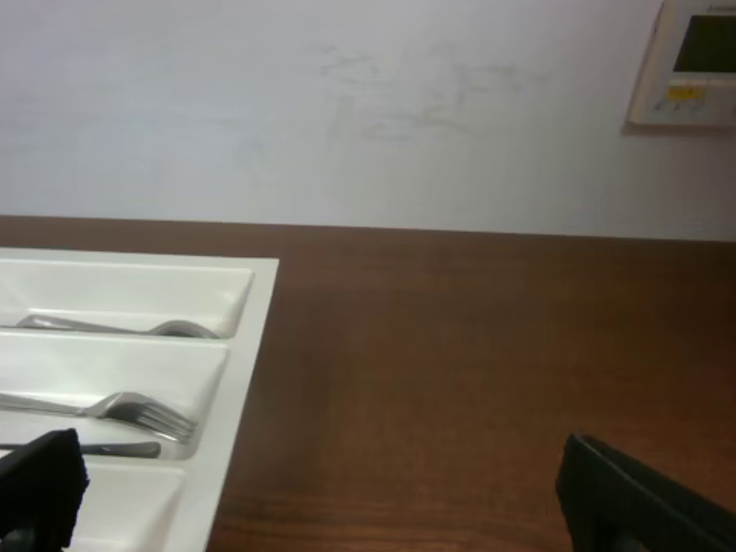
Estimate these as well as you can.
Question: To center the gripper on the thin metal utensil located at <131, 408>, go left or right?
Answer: Left

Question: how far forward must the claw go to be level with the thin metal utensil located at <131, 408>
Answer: 18.7 centimeters

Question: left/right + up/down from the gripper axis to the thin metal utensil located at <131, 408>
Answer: Left 12.3 centimeters and down 14.5 centimeters

